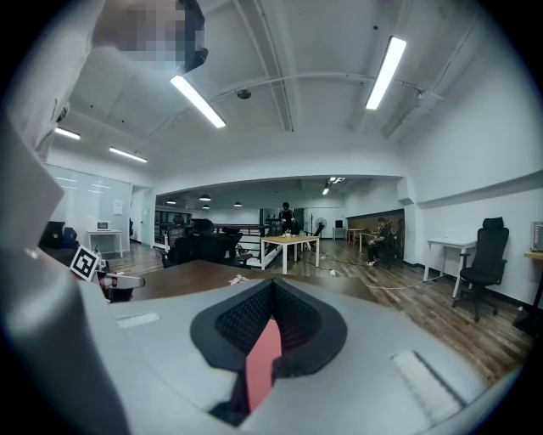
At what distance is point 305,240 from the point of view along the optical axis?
253.5 cm

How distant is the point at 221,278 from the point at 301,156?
279.1 centimetres

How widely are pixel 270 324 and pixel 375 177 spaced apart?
328.0 cm

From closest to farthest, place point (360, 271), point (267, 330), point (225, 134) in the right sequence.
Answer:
point (267, 330)
point (360, 271)
point (225, 134)

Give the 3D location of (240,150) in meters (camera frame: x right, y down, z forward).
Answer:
(-0.870, -1.654, 3.045)

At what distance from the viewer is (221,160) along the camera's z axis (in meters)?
3.178

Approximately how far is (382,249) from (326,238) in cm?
293.6

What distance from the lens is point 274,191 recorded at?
5.370 m

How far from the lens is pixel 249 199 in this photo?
5223mm

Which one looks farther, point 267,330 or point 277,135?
point 277,135

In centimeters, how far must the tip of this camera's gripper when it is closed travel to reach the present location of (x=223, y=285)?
62.2

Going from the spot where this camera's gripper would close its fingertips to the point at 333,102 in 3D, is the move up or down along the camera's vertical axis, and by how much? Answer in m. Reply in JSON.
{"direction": "up", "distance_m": 2.253}

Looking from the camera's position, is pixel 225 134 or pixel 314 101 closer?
pixel 314 101

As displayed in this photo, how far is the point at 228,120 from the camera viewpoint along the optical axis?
8.480ft

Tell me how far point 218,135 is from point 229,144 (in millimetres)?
565

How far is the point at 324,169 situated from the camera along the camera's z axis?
101.08 inches

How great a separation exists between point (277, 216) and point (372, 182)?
3781 mm

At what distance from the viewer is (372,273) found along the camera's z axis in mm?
2077

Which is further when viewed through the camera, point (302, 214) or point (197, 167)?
point (302, 214)

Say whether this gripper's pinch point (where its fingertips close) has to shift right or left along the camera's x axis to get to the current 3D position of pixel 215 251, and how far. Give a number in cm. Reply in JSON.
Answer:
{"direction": "left", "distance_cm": 62.1}

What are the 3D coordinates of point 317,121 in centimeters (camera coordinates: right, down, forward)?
(101.3, -216.3, 251.1)

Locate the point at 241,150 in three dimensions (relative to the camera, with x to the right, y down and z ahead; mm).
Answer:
(-845, -1649, 3039)

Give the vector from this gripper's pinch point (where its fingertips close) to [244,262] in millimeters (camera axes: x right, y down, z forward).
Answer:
(-339, 503, 1325)

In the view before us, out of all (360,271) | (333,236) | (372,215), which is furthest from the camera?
(333,236)

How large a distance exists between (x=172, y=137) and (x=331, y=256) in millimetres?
6004

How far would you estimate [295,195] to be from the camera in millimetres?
5518

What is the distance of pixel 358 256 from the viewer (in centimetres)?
332.7
